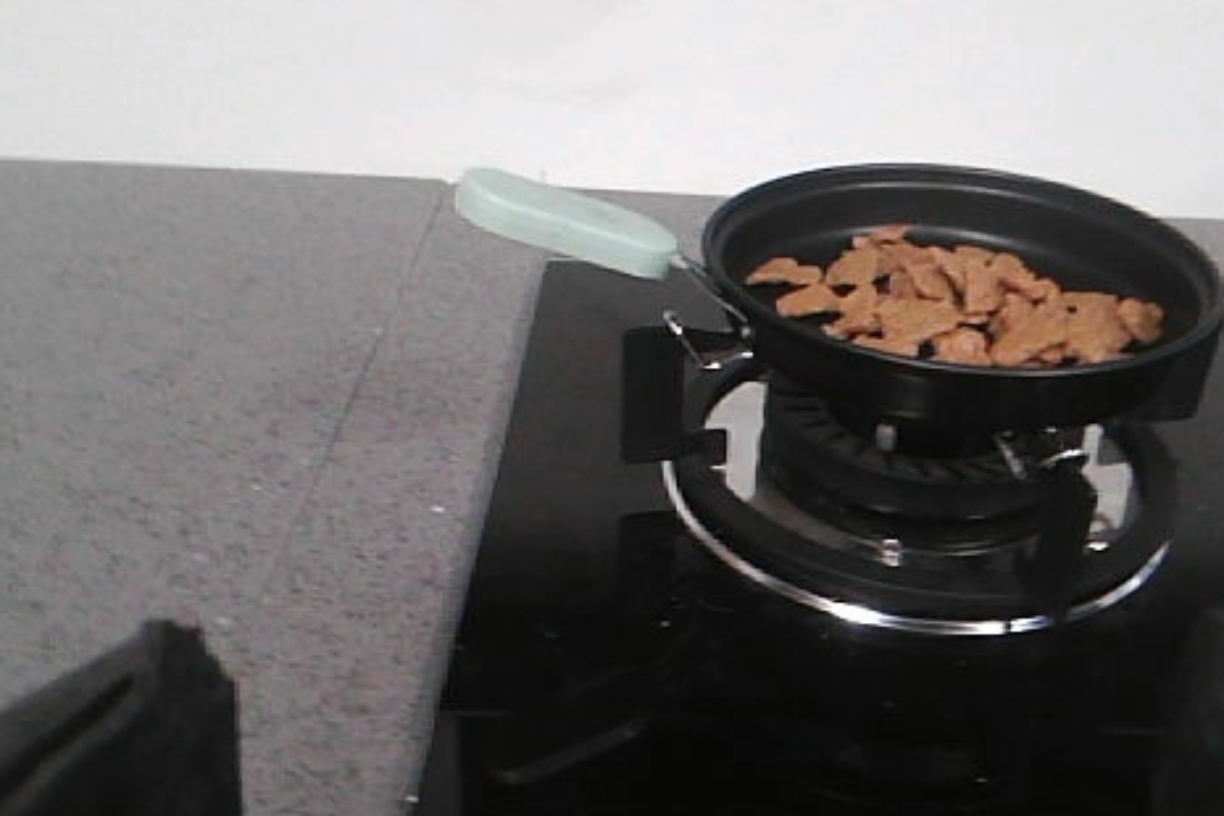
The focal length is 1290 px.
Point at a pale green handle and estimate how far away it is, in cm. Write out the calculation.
Position in the image: (514, 206)
Opposite edges: (456, 189), (675, 255)
Apparent size = √((675 - 456)² + (255 - 189)²) = 229 px
Physical size ≈ 6.4 cm
Distance from the camera = focal length · physical size / apparent size = 1290 · 6.4 / 229 = 36.1 cm
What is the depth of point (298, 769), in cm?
33.5
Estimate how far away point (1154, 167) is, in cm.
68.9
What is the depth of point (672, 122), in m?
0.667
